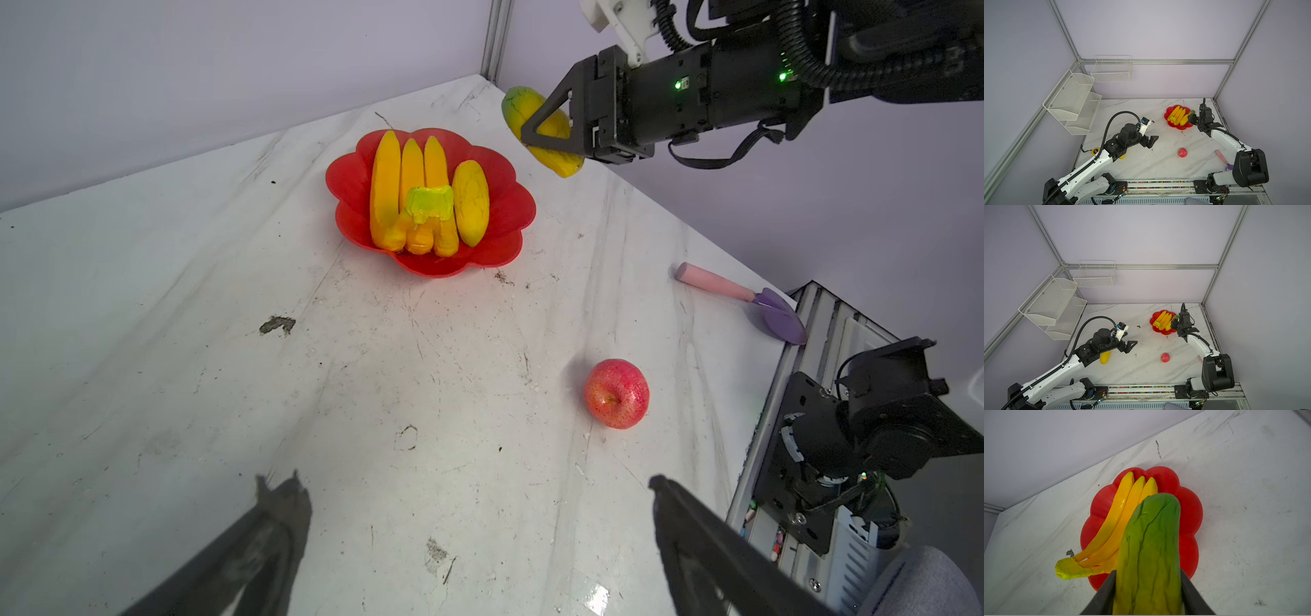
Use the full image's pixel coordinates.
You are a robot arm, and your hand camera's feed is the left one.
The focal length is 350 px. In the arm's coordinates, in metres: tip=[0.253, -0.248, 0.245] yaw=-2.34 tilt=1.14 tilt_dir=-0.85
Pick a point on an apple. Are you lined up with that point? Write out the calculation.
Apple: pixel (616, 393)
Where the gripper would land if lowered straight down: (426, 563)
Offset right in the image ≈ 0.164 m
Offset up in the image ≈ 0.121 m
Image right, in the arm's axes = (cos(yaw), sin(yaw)) = (cos(-2.34), sin(-2.34)) = (-0.696, -0.718)
Image up, in the arm's axes = (-sin(yaw), cos(yaw)) = (0.718, -0.696)
Move = offset right × image right + offset up × image up = 0.164 × (-0.696, -0.718) + 0.121 × (0.718, -0.696) = (-0.027, -0.202) m
New position = tip + move = (0.253, -0.248) + (-0.027, -0.202) = (0.226, -0.450) m
Distance to move = √((-0.027)² + (-0.202)²) = 0.204 m
Lined up (within 0.02 m)? 0.204 ≥ 0.02, so no
